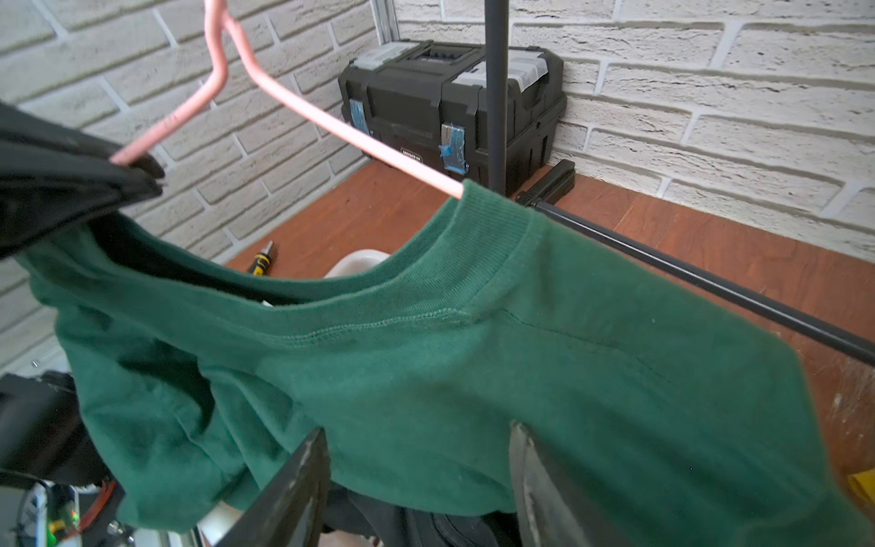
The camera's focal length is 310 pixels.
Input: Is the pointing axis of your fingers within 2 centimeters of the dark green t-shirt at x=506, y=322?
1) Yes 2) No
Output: 2)
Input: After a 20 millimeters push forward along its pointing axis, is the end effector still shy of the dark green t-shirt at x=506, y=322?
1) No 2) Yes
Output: 2)
